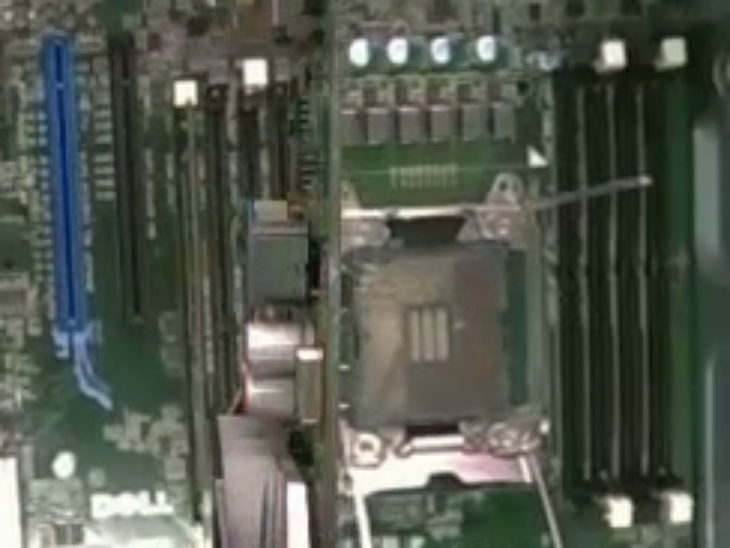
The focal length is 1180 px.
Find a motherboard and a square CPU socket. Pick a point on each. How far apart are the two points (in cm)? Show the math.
Motherboard: pixel (13, 181), depth ≈ 37.4 cm
Square CPU socket: pixel (432, 342), depth ≈ 38.7 cm
Offset in the image plane ≈ 14.5 cm
Depth offset = 38.7 - 37.4 = 1.3 cm
Total distance = √(offset in the image plane² + depth offset²) = √(14.5² + 1.3²) = 14.6 cm
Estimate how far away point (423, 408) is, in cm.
38.7
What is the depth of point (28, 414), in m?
0.38
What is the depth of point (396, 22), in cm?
38.0
